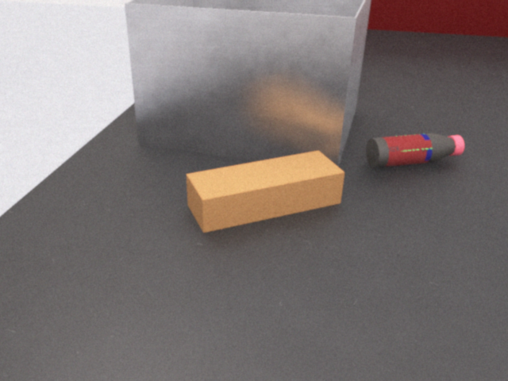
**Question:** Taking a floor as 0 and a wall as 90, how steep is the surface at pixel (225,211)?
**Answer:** 90 degrees

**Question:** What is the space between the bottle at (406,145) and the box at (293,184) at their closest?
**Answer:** 9.4 cm

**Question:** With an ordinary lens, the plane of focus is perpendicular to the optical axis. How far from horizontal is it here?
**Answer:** 59 degrees

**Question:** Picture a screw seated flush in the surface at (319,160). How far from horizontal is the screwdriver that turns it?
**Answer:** 90 degrees

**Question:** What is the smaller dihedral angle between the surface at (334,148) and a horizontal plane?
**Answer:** 90 degrees

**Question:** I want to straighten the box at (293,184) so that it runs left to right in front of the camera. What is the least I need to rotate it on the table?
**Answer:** 23 degrees

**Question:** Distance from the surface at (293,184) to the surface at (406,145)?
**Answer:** 21.7 cm

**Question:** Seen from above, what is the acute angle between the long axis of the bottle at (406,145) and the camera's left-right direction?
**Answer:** 13 degrees

